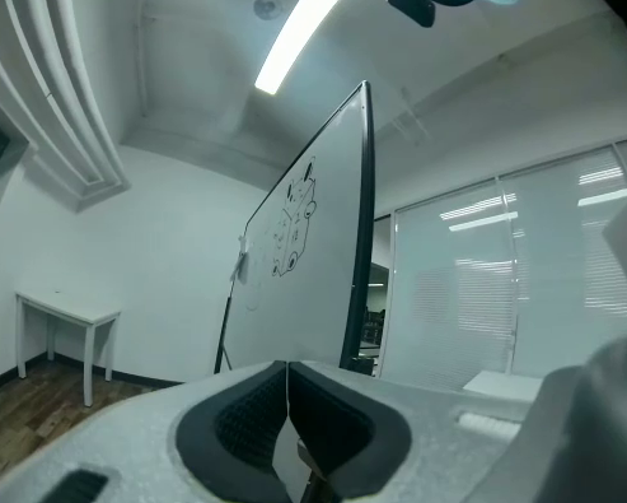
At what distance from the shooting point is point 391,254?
2.078 metres

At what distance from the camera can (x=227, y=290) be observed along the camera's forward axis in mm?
1943

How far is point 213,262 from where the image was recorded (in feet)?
6.264

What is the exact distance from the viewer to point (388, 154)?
2588 mm

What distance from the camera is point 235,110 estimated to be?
2.127m

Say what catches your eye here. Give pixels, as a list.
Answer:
- whiteboard (305, 265)

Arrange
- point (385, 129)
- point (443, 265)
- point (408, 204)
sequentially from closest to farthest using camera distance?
1. point (443, 265)
2. point (408, 204)
3. point (385, 129)

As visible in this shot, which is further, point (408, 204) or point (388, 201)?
point (388, 201)

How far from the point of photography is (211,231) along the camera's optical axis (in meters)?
1.959

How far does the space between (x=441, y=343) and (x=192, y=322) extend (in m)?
2.387

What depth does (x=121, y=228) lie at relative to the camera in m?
1.405

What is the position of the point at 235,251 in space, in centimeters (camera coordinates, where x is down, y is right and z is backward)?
(-1.0, -88.1, -207.6)

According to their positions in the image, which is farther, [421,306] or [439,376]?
[421,306]

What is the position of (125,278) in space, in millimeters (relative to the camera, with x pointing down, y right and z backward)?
(227, -1853, -1364)

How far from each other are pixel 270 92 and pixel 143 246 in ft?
6.306

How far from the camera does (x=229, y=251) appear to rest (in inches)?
80.11

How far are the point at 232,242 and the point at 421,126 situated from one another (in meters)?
2.532

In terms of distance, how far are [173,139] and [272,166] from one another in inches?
54.96
